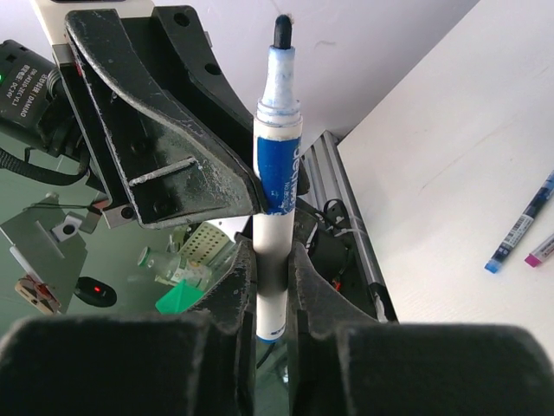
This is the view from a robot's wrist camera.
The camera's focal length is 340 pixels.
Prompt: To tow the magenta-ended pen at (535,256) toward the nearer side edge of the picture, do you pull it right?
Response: yes

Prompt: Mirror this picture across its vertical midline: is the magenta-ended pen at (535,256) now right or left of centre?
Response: left

